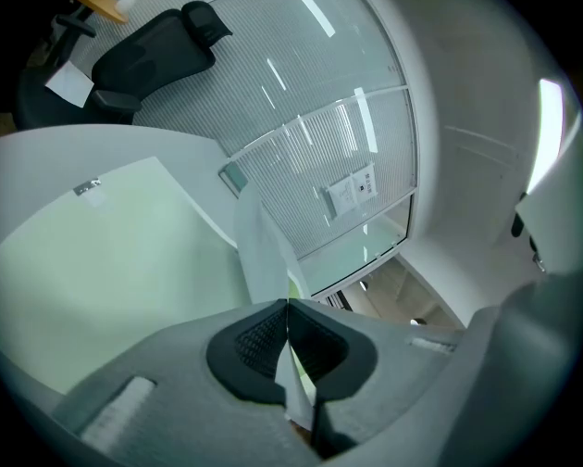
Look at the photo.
Query: Does the gap between the lens and the spot at (286, 135) exceed 200 cm? (Y/N)
Result: N
Query: When you look at this picture and think about how far things are from the camera, which would you say is nearer, the spot at (411, 186) or the spot at (209, 119)?
Result: The spot at (209, 119)
Query: Depth-wise, how much farther is the spot at (390, 206) than the spot at (280, 102)?
Result: 66.7 cm
